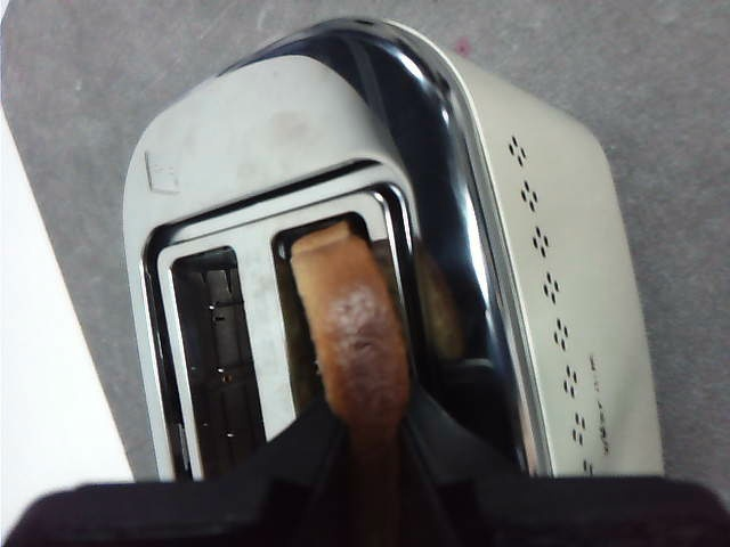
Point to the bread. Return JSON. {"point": [355, 331]}
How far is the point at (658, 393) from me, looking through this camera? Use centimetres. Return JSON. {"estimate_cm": 26.4}
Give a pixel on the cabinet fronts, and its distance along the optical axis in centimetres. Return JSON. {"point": null, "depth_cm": null}
